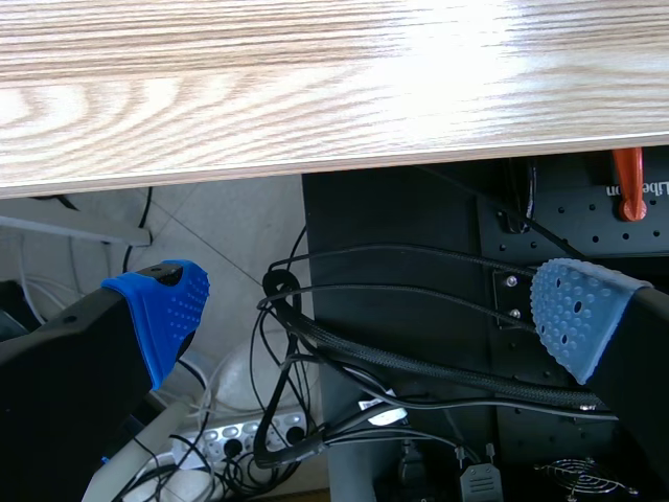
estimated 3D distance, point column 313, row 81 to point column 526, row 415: 35.3 centimeters.
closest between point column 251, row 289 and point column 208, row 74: Point column 208, row 74.
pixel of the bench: column 315, row 85
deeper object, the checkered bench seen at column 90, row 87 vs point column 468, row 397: No checkered bench visible.
